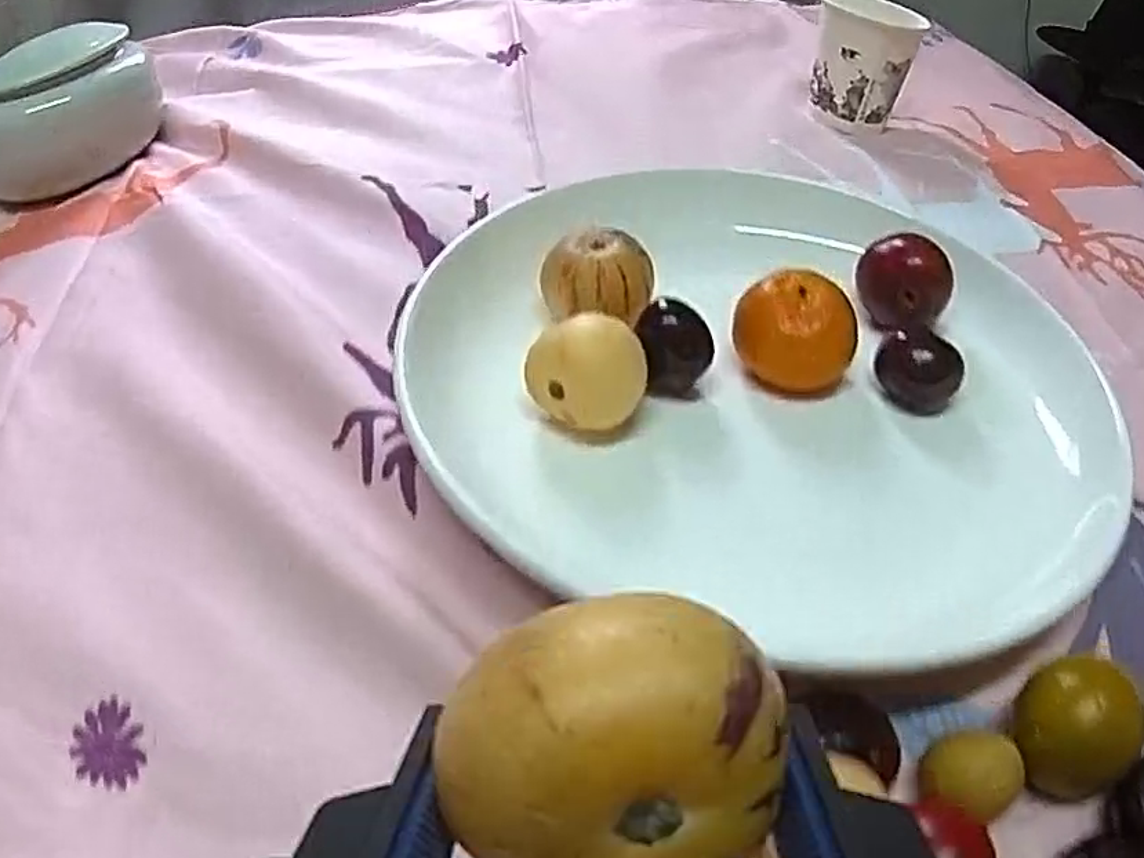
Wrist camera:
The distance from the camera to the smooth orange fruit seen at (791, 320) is 11 inches.
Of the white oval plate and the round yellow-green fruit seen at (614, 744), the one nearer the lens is the round yellow-green fruit.
